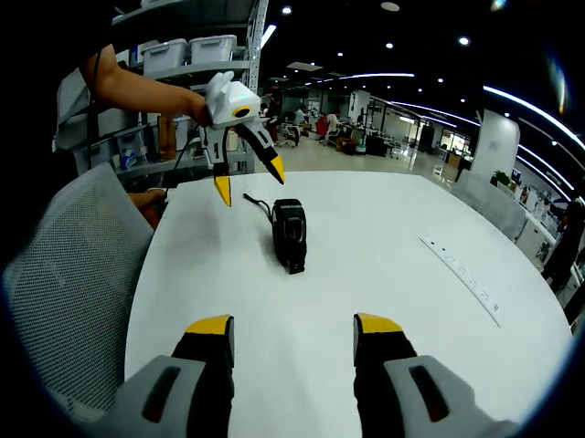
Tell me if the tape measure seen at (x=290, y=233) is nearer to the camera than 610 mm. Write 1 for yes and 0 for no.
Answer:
1
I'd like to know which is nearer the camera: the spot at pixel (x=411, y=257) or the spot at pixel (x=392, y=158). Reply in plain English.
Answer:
the spot at pixel (x=411, y=257)
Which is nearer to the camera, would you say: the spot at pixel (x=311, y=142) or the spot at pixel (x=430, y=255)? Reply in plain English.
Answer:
The spot at pixel (x=430, y=255) is nearer the lens.
